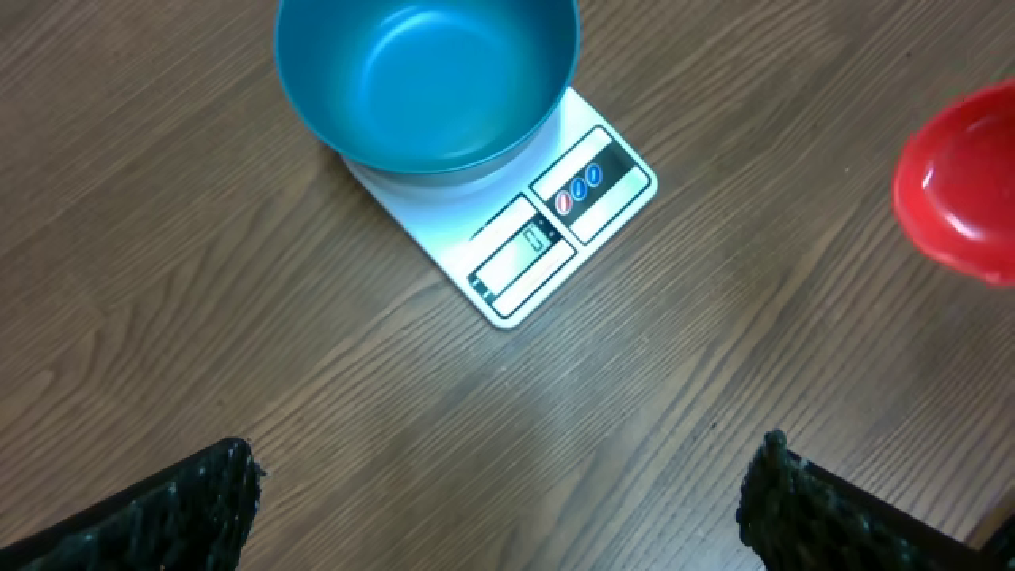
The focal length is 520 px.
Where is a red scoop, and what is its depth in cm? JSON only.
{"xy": [957, 165], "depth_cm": 17.2}
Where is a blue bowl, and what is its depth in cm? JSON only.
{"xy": [428, 80], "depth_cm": 34.2}
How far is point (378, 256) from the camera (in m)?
0.36
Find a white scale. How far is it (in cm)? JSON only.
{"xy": [509, 221], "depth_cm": 34.2}
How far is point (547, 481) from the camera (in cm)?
33.1
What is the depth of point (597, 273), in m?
0.36
